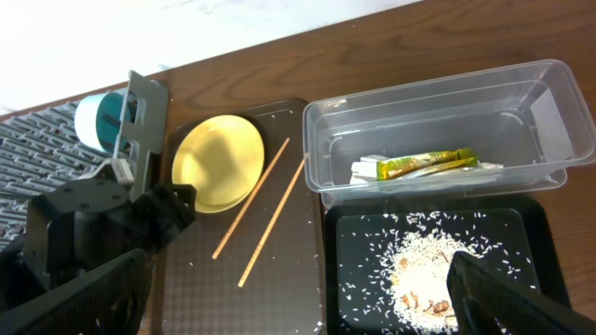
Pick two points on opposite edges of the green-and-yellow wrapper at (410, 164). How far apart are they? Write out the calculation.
True span ≈ 12.8 cm
Endpoints: (377, 171), (472, 152)
Apparent span = sqrt((472 - 377)^2 + (171 - 152)^2) = 97 px
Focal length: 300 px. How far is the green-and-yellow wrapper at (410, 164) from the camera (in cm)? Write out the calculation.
Depth = focal length * true span / apparent span = 300 * 12.8 / 97 = 39.6 cm
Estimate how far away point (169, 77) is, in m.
0.686
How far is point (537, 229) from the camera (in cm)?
37.7
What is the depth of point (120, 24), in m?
0.570
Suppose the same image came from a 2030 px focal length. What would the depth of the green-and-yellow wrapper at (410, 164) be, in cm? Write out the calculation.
Depth = focal length * true span / apparent span = 2030 * 12.8 / 97 = 267.9 cm
